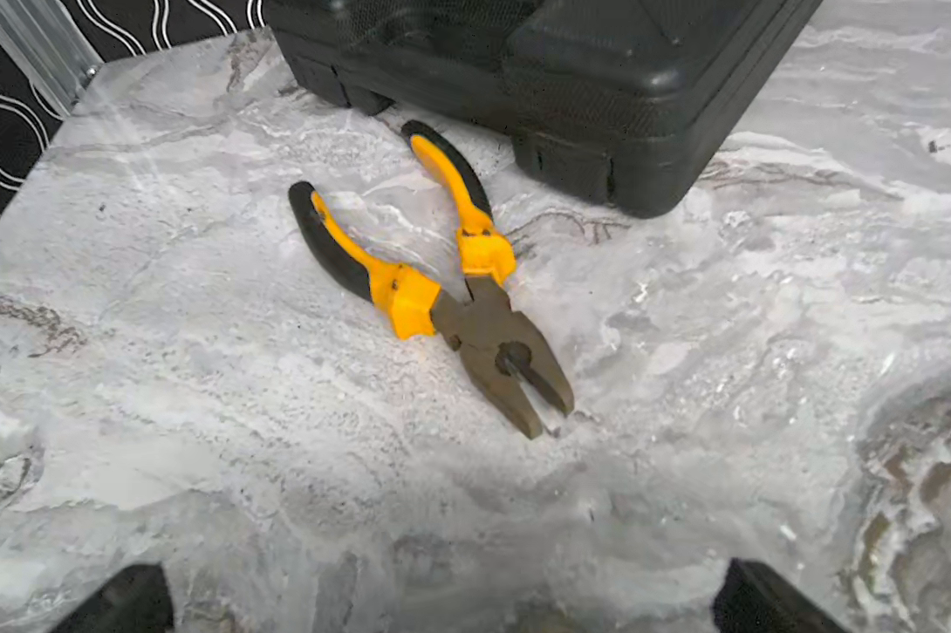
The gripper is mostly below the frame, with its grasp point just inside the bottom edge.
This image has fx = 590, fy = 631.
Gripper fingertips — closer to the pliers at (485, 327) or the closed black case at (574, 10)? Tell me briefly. closer: the pliers
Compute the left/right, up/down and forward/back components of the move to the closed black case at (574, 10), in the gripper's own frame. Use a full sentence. Move the gripper 4.6 cm right, 7.1 cm up and 17.2 cm forward.
